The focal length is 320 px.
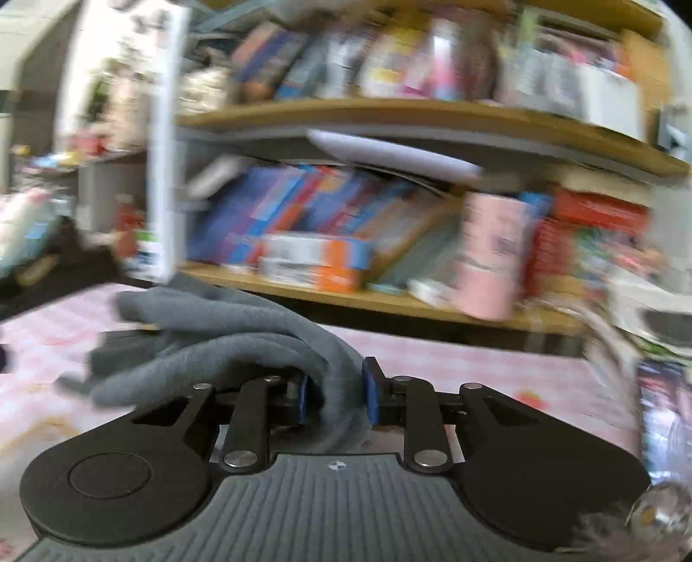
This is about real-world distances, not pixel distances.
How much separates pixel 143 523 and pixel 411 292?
452 mm

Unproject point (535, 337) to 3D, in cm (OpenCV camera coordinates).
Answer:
(28.1, 6.9, 38.7)

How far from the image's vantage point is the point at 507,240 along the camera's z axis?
35.6cm

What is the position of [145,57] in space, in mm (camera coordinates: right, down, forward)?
(-394, -478, 450)

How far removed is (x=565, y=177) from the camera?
40.1 cm

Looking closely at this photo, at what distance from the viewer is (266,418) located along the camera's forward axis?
73 millimetres

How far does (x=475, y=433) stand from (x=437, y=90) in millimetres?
468

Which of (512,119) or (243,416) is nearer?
(243,416)

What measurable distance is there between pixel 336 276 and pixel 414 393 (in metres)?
0.392

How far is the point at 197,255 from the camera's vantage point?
1.953ft

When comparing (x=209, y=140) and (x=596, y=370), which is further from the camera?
(x=209, y=140)

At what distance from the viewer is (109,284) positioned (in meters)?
0.509

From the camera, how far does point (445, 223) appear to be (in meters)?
0.457

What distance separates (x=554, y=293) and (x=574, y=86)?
12.47 inches

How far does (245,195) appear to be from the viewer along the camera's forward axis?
562 millimetres

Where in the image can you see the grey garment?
(225, 342)

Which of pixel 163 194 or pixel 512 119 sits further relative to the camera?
pixel 163 194

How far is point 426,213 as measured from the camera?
0.464m
